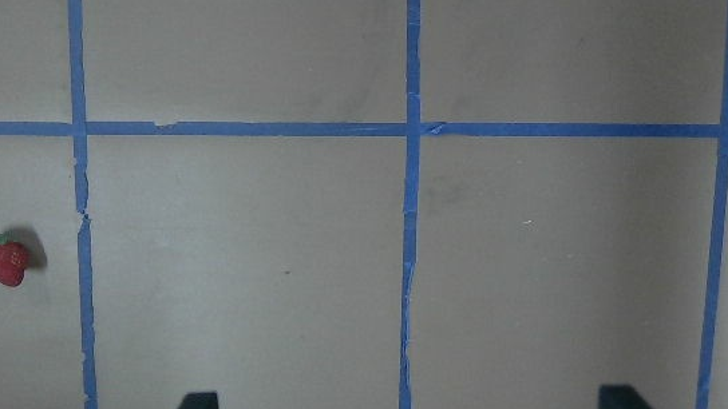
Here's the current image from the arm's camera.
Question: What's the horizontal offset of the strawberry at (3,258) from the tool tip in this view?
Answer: 10.3 inches left.

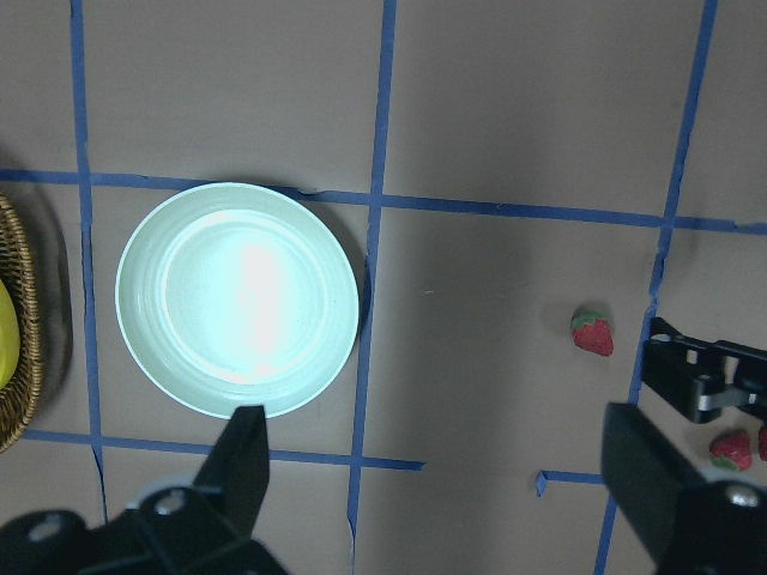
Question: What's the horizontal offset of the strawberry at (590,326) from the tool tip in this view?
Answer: 5.5 inches right.

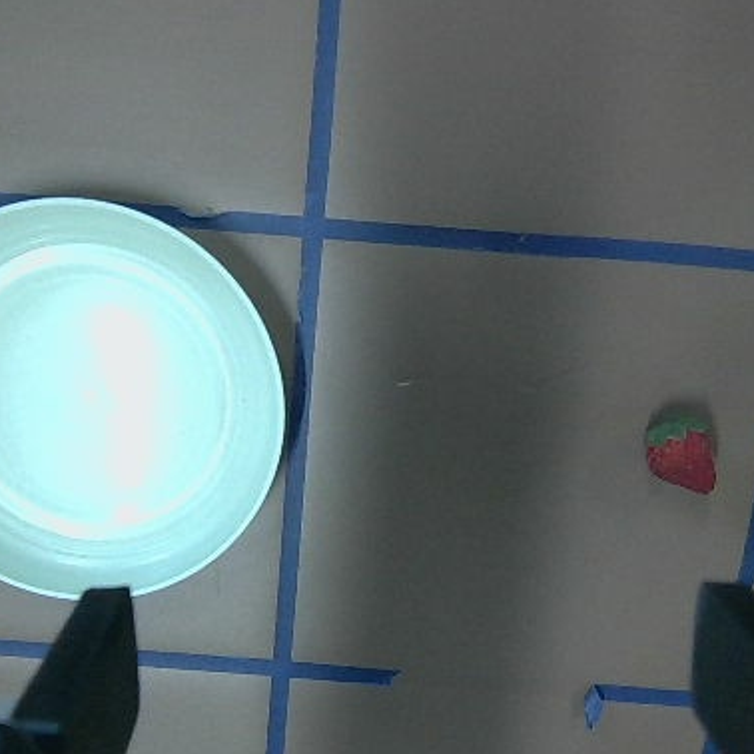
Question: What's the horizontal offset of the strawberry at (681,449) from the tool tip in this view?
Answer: 5.5 inches right.

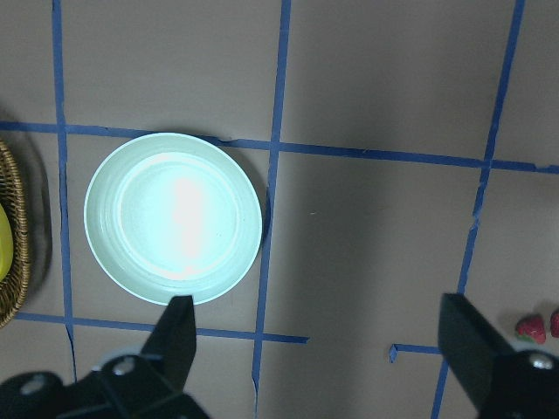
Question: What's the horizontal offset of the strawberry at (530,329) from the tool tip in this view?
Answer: 10.8 inches right.

